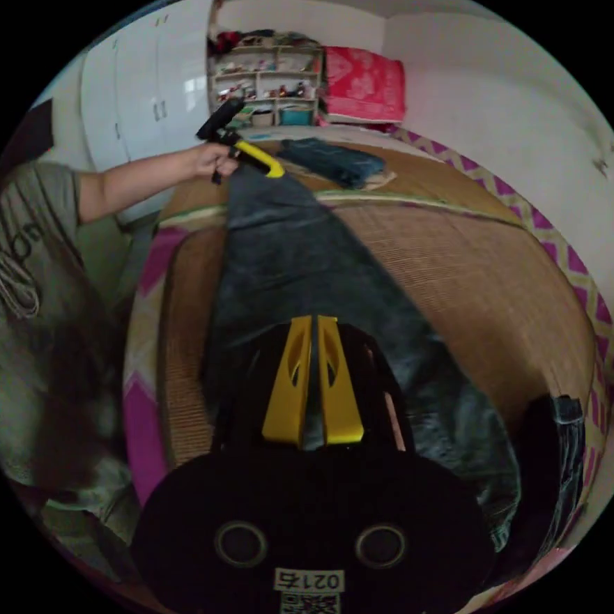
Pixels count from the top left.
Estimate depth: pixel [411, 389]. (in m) 0.226 m
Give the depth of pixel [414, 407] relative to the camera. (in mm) 211 mm
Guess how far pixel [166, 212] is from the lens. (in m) 0.490 m
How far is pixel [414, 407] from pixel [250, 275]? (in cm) 32.1 cm
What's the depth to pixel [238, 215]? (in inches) 16.8 in
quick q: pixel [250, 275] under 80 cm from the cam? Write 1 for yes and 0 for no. 1
